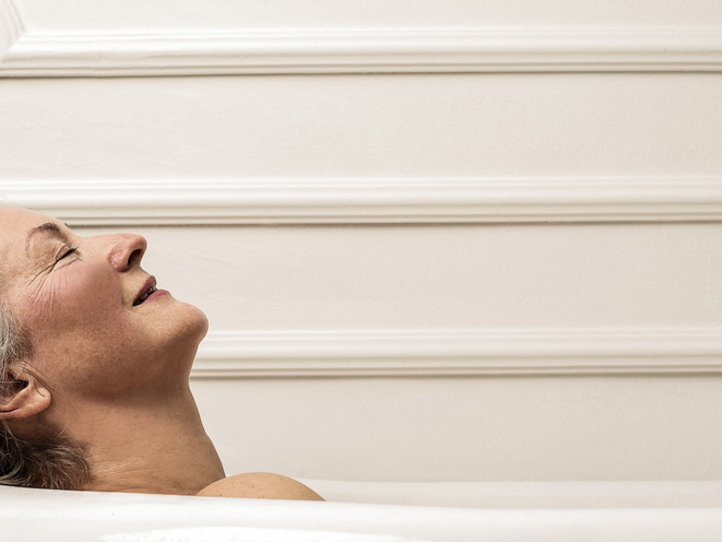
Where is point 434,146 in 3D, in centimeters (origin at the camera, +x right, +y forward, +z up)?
(11, 136, 19)

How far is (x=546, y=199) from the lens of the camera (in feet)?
4.43

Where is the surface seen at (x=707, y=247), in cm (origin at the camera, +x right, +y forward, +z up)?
(52, 138, 3)

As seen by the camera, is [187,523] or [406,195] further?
[406,195]

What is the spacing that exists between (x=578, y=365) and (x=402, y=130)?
438 millimetres

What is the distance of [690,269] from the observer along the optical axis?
4.51ft

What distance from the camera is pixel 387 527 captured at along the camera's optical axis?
0.44 m

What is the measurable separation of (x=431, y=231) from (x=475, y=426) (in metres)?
0.30

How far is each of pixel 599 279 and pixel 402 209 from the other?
12.4 inches

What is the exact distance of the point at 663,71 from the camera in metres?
1.41

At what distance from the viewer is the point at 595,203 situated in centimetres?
135

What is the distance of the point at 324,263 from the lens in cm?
132

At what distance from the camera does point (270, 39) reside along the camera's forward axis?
135cm

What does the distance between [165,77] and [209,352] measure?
0.43m

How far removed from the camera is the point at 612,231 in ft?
4.49

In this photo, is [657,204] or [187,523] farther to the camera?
[657,204]

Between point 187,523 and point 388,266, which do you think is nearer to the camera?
point 187,523

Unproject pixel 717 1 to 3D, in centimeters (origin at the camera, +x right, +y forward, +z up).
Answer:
(55, 144, 42)

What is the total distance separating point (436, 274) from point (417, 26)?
1.27ft

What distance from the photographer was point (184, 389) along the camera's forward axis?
0.86 m

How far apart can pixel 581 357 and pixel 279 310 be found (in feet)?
1.48
